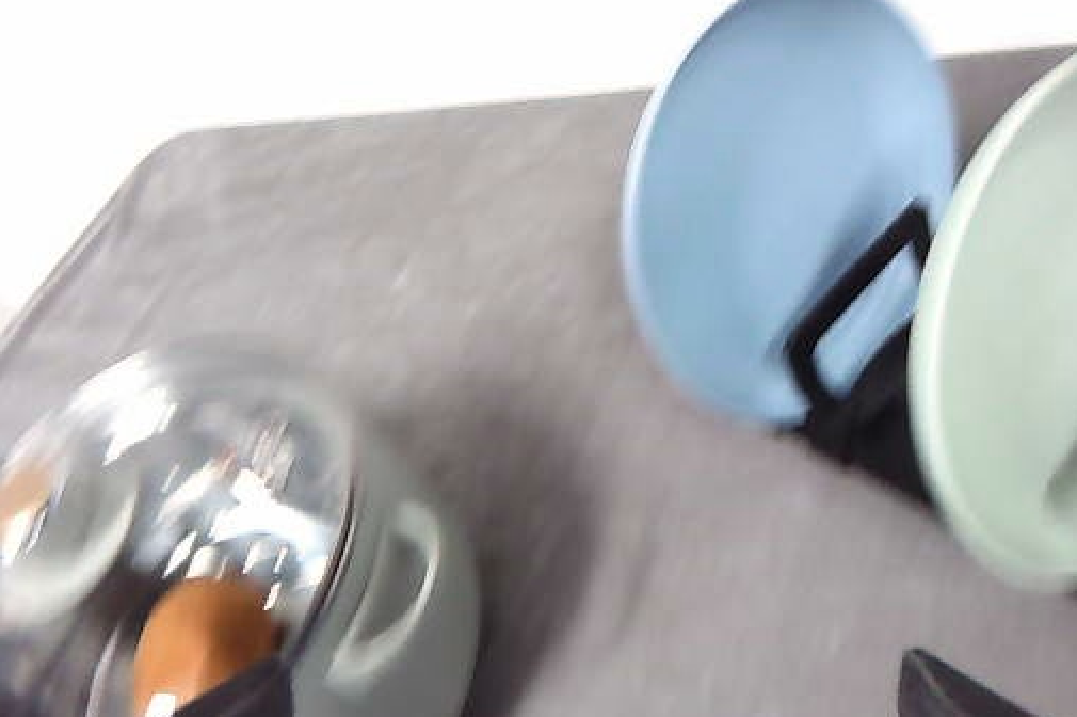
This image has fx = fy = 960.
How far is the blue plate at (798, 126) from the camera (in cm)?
44.1
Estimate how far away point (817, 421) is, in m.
0.48
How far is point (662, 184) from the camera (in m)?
0.42
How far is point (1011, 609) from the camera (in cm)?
42.4
